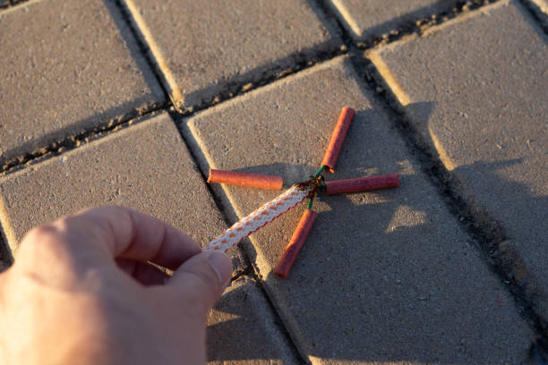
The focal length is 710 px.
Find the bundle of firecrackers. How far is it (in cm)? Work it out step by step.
Pixel: (295, 198)
Edge pixels: (205, 248), (397, 174)
Size in pixels = sqrt((397 - 205)**2 + (248 - 174)**2) = 206 px
True size ~ 9.3 cm
Depth = focal length * true size / size in pixels = 710 * 9.3 / 206 = 32.1 cm
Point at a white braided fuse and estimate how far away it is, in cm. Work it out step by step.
Pixel: (262, 216)
Edge pixels: (204, 250), (313, 183)
Size in pixels = sqrt((313 - 204)**2 + (250 - 183)**2) = 128 px
True size ~ 5.6 cm
Depth = focal length * true size / size in pixels = 710 * 5.6 / 128 = 31.1 cm
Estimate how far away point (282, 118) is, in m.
0.350
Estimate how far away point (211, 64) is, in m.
0.368
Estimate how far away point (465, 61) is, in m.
0.364
